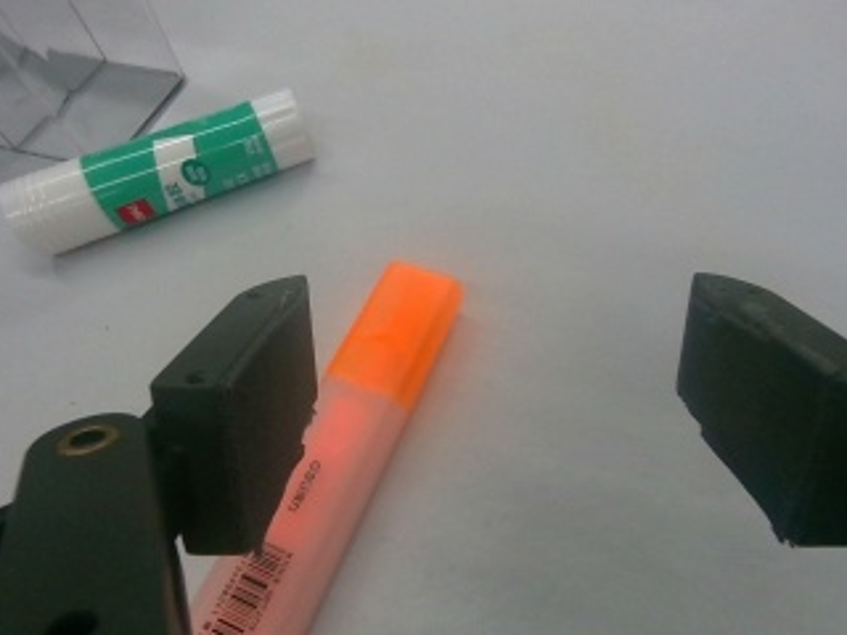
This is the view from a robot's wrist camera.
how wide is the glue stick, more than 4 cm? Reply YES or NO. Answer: NO
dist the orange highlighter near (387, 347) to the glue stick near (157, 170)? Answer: Roughly 10 cm
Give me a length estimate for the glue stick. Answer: Roughly 9 cm
